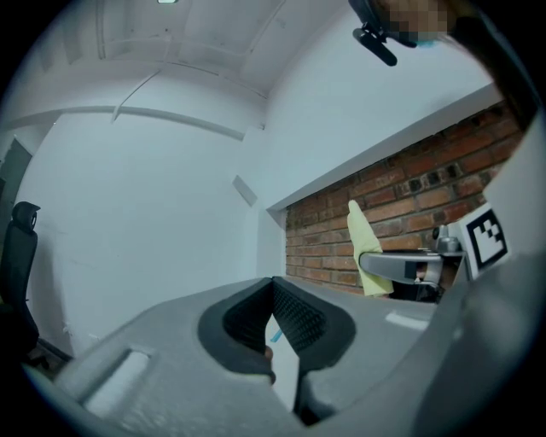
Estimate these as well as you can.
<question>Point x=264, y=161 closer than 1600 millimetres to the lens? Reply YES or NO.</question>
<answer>YES</answer>
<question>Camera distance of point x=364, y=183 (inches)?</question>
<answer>Roughly 17.9 inches.</answer>
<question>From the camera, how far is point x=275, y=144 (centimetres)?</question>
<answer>Its depth is about 91.3 centimetres.</answer>
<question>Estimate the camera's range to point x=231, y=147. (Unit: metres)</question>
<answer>I'd estimate 1.014 metres.</answer>
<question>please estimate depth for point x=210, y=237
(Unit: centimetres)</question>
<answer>It's 76.1 centimetres away.</answer>
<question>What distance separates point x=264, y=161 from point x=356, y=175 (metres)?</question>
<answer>Straight line: 0.716 metres.</answer>
